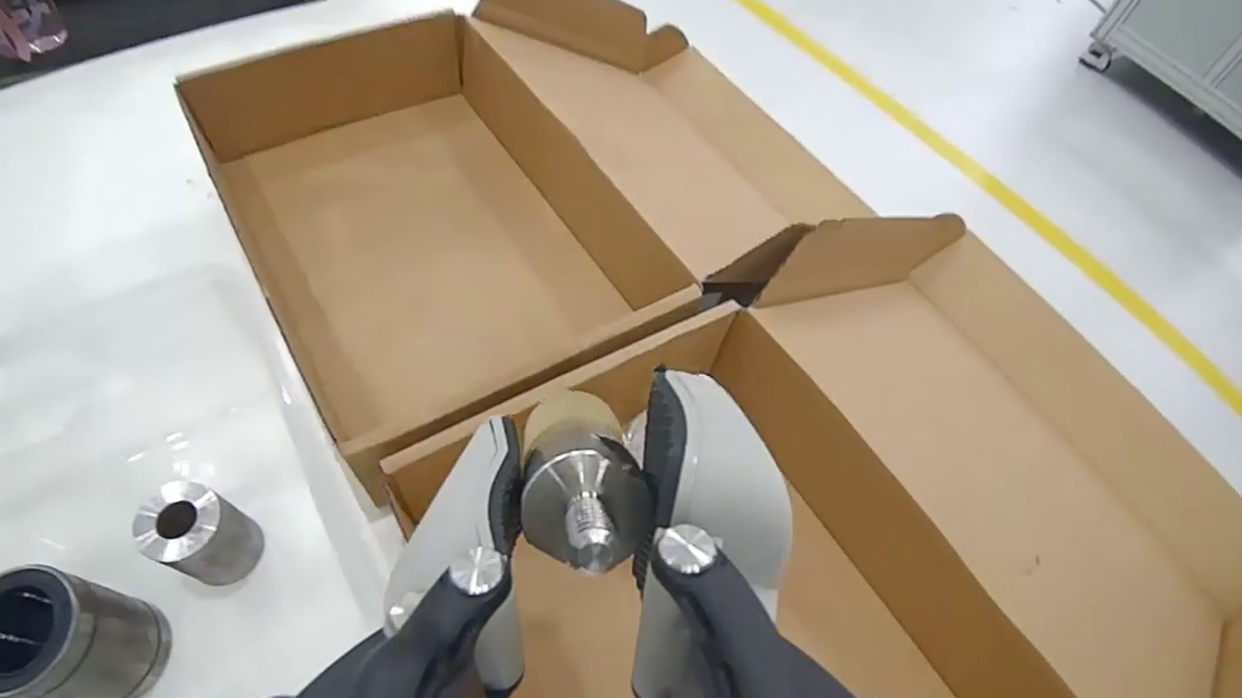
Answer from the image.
> Verify: width of the small metal cylinder at pixel x=186, y=529 > 2 centimetres? Yes or no?
yes
> What is the longest measurement of the small metal cylinder at pixel x=186, y=529? Answer in centimeters. Roughly is fine.
6 centimetres
